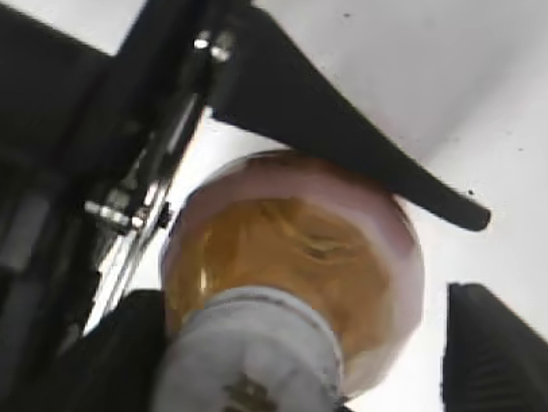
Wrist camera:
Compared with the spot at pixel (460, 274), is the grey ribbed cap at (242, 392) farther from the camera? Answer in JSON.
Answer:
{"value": false}
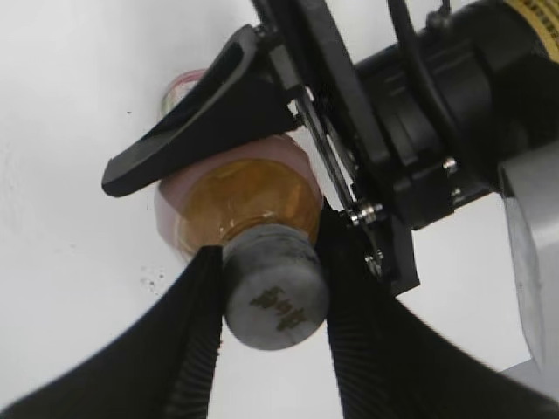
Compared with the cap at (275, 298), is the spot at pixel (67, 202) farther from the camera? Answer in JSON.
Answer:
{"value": true}
